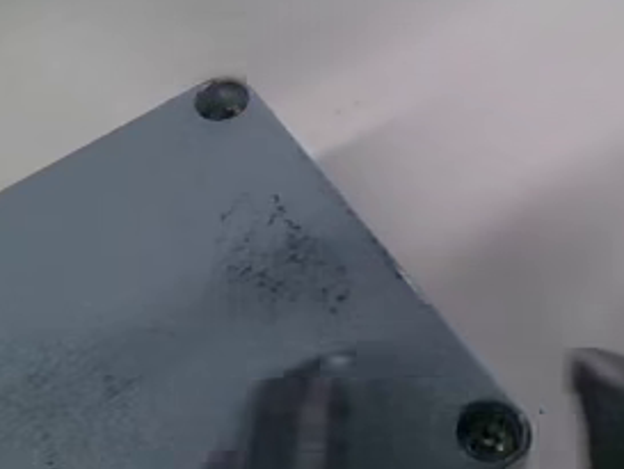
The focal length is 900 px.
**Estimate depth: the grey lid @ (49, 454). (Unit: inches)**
Looking through the camera, the grey lid @ (49, 454) is about 4.3 inches away.

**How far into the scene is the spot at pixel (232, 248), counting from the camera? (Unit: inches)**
The image puts the spot at pixel (232, 248) at a depth of 4.8 inches.

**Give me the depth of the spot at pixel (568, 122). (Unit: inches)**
The spot at pixel (568, 122) sits 7.8 inches from the camera.

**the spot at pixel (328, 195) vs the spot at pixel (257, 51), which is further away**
Of the pair the spot at pixel (328, 195) and the spot at pixel (257, 51), the one farther out is the spot at pixel (257, 51).

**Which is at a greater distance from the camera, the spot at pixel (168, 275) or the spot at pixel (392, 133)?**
From the camera's viewpoint, the farther of the spot at pixel (168, 275) and the spot at pixel (392, 133) is the spot at pixel (392, 133).

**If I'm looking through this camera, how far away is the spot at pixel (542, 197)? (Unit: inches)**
The camera is separated from the spot at pixel (542, 197) by 7.4 inches.

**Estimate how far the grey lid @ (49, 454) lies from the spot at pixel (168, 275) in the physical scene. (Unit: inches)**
distance from the spot at pixel (168, 275) to the grey lid @ (49, 454) is roughly 1.1 inches

